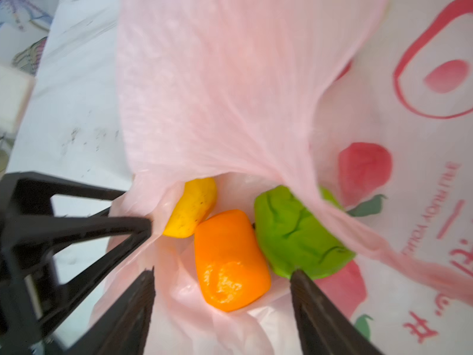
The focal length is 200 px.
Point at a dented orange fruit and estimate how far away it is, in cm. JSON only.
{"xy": [234, 279], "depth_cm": 13.9}
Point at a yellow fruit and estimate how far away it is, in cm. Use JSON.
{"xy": [195, 205], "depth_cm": 17.1}
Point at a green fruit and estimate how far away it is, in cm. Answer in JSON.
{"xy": [297, 244], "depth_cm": 12.5}
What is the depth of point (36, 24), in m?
0.44
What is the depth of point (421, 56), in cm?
16.6
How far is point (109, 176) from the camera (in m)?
0.28
